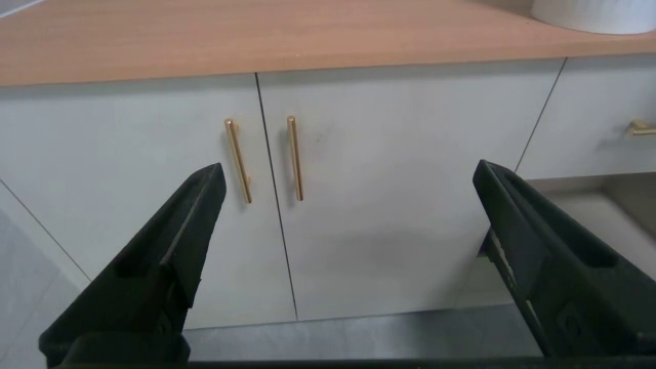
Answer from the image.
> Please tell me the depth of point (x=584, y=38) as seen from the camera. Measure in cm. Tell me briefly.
Somewhere near 37.4 cm.
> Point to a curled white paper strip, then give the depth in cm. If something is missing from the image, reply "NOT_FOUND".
NOT_FOUND
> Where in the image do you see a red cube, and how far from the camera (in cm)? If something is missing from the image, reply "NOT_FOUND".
NOT_FOUND
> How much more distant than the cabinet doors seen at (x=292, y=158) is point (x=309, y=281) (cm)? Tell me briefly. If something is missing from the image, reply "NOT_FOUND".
About 21.4 cm.
